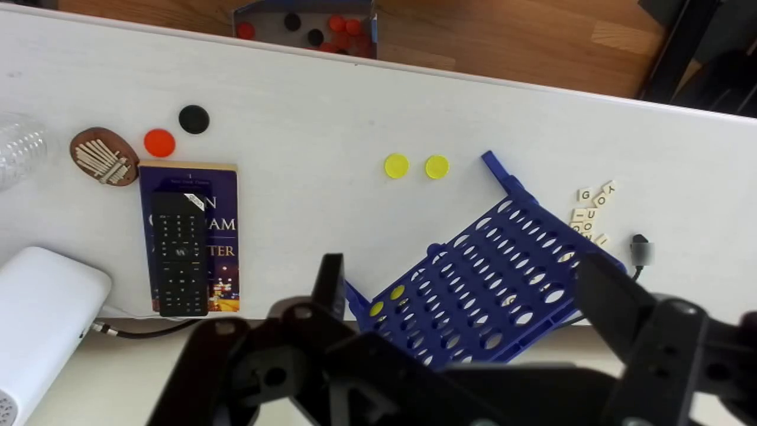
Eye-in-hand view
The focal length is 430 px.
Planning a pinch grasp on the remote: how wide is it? 6.2 cm
